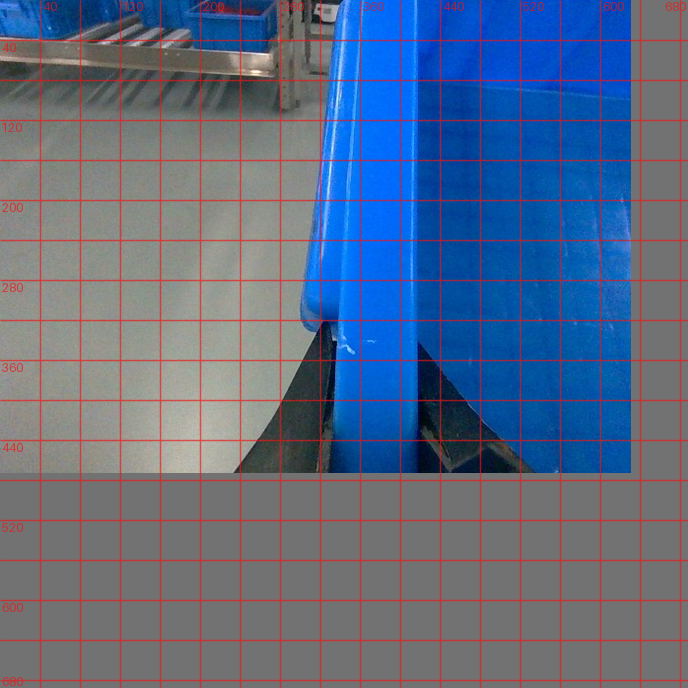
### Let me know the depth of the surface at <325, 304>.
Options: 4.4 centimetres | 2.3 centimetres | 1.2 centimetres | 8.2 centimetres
8.2 centimetres

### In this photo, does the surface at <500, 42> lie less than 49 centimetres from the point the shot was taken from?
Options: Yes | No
Yes

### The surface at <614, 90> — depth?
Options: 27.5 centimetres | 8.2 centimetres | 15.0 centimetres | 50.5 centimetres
27.5 centimetres

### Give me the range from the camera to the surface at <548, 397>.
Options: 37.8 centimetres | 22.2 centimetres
22.2 centimetres

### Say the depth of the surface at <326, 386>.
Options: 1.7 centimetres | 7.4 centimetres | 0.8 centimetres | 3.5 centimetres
7.4 centimetres

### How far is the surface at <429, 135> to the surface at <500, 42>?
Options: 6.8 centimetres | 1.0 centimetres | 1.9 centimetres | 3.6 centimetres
6.8 centimetres

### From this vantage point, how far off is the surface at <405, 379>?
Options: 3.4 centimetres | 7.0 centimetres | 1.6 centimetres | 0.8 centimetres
7.0 centimetres

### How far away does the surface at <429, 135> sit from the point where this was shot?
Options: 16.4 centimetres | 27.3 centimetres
27.3 centimetres

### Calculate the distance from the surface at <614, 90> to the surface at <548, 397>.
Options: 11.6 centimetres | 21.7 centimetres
21.7 centimetres

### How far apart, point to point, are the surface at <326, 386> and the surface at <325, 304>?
1.6 centimetres

